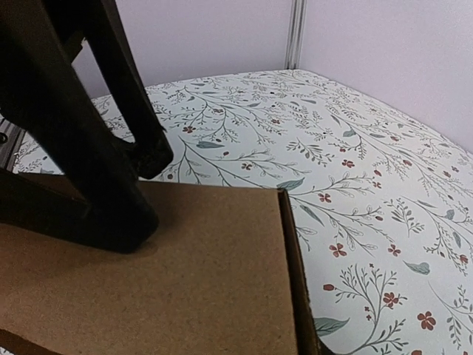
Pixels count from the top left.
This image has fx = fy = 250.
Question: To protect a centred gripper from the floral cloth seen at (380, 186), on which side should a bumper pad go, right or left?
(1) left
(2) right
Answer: 2

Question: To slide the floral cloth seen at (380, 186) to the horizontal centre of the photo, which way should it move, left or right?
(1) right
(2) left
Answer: 2

